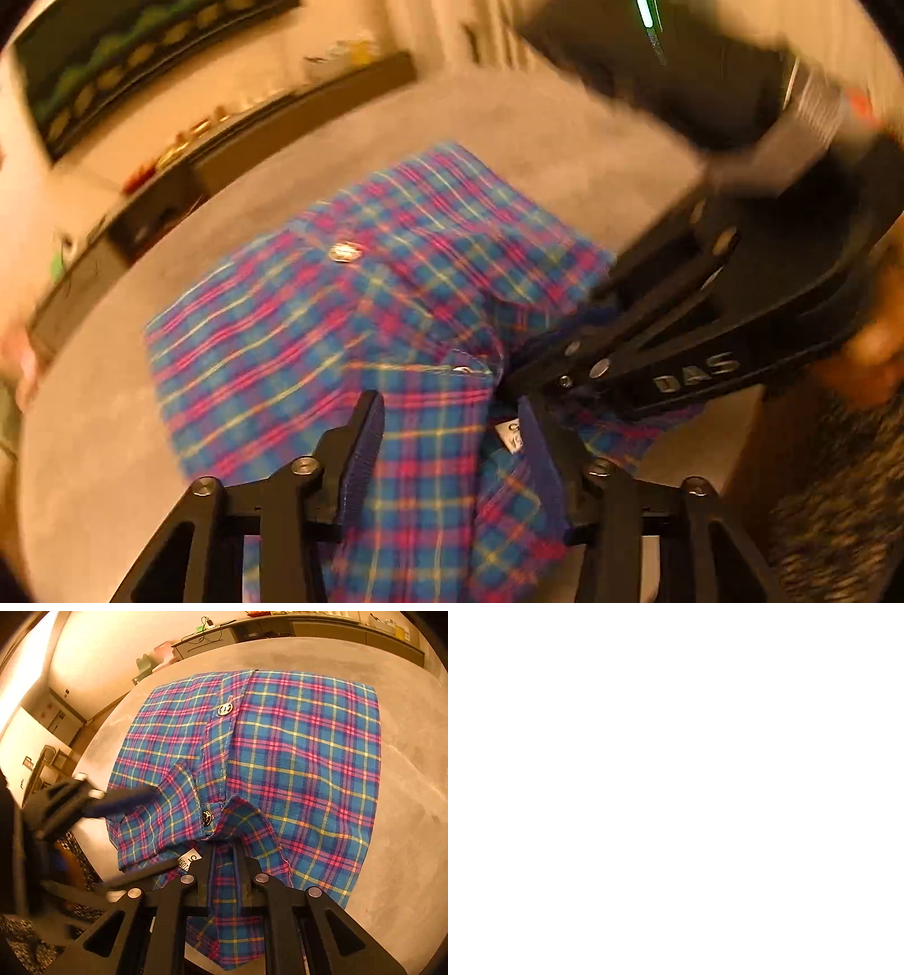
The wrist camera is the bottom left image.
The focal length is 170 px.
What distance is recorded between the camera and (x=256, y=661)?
1.029ft
